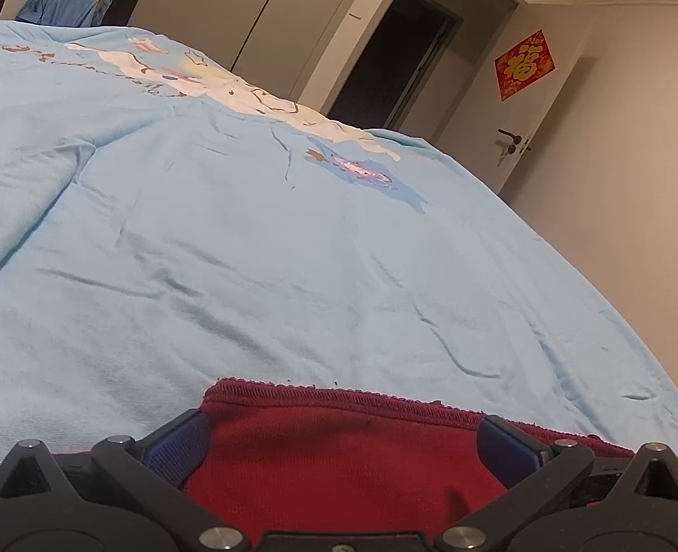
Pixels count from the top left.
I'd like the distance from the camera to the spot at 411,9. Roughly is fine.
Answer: 3.6 metres
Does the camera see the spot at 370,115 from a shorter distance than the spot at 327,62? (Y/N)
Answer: N
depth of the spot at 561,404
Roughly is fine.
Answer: 0.3 metres
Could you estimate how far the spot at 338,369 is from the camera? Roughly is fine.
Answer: 0.2 metres
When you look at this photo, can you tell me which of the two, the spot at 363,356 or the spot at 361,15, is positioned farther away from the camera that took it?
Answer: the spot at 361,15
